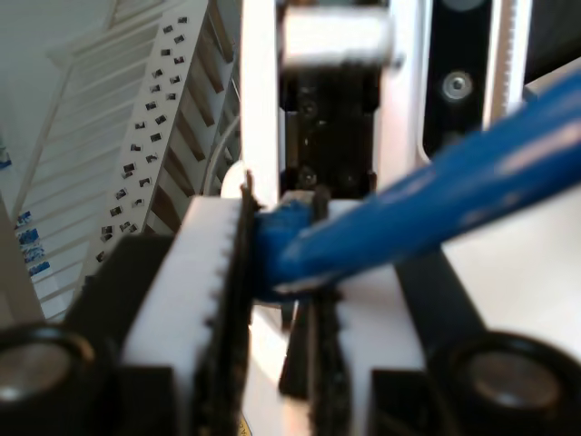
From where the picture was taken, the spot at x=184, y=72 is about 3.5 meters away.
Going straight from the spot at x=92, y=136 to the spot at x=184, y=72 covers 0.7 meters.
Seen from the camera, the spot at x=164, y=127 lies at a depth of 3.5 meters.
In this image, the depth of the spot at x=27, y=85 is roughly 3.4 meters.
In camera coordinates, the spot at x=174, y=100 has a depth of 3.5 meters.
The distance between the lens and the spot at x=41, y=280 is 3.3 meters.
The spot at x=62, y=257 sits 3.4 meters from the camera.
Taking depth into account, the spot at x=27, y=85 and the spot at x=41, y=280 are 1.2 meters apart.
